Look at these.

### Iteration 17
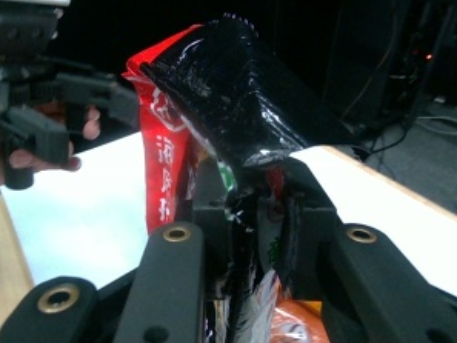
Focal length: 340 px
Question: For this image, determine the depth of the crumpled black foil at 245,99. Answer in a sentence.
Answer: Its depth is about 8.3 centimeters.

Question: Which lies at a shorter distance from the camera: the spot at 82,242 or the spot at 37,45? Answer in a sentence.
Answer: The spot at 37,45 is the nearer one.

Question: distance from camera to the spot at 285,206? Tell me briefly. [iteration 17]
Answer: Roughly 8.5 centimeters from the viewpoint.

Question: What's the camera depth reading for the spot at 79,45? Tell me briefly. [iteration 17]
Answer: Maybe 113.4 centimeters.


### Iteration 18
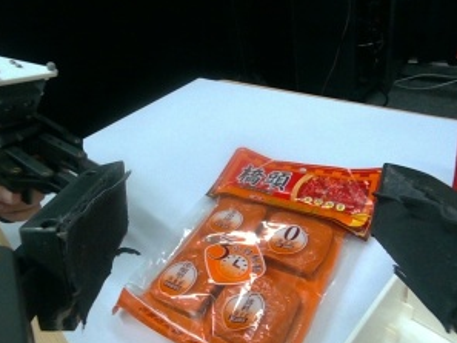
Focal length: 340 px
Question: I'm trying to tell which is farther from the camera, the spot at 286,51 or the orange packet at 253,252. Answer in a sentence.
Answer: It's the spot at 286,51.

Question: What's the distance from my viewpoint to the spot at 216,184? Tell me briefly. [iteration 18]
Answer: About 41.6 centimeters.

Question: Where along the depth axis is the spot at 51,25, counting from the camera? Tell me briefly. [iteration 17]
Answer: About 23.6 centimeters from the camera.


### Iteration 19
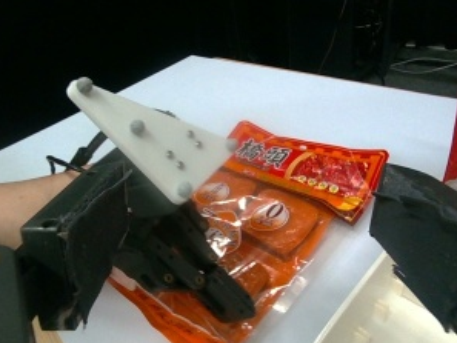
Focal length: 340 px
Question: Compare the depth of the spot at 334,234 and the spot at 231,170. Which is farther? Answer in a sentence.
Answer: The spot at 231,170 is the more distant one.

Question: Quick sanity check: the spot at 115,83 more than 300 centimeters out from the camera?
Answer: No.

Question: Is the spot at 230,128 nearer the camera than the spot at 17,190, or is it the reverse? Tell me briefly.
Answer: the spot at 17,190


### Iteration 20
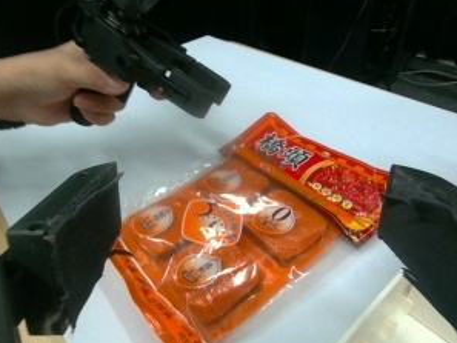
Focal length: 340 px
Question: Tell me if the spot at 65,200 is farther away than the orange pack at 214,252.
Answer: No.

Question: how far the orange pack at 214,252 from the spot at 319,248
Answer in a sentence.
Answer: I'd say 8.5 centimeters.

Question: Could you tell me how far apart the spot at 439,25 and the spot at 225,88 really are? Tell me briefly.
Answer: Close to 211.5 centimeters.


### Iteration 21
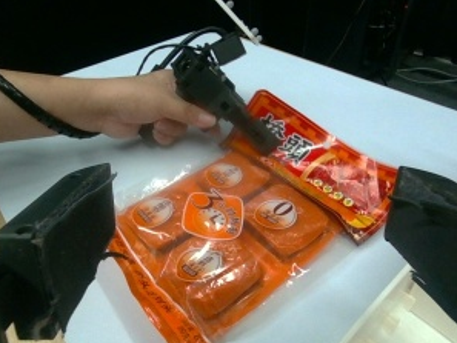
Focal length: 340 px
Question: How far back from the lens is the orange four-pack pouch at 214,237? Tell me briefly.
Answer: Around 26.5 centimeters.


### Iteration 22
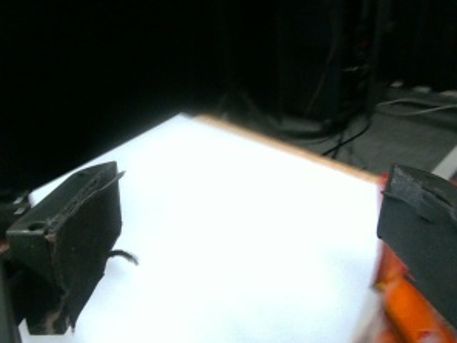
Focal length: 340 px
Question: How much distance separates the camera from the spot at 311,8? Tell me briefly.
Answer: Depth: 139.7 centimeters.

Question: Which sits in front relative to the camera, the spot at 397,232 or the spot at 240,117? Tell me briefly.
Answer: The spot at 397,232, it seems.

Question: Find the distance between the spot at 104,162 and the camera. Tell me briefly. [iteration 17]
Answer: Approximately 58.4 centimeters.

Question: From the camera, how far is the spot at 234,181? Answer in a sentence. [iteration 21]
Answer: The depth is 31.5 centimeters.

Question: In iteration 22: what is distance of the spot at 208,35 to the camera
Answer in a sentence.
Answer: Its depth is about 158.1 centimeters.

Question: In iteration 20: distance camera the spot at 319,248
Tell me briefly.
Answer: Roughly 27.4 centimeters from the viewpoint.

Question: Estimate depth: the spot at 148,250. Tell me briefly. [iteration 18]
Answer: Estimated at 36.0 centimeters.

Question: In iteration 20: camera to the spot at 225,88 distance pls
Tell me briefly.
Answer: Maybe 28.1 centimeters.

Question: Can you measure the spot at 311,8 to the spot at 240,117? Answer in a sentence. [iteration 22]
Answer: The distance is about 62.6 centimeters.

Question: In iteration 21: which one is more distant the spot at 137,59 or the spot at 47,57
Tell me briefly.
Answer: Looks like the spot at 47,57.

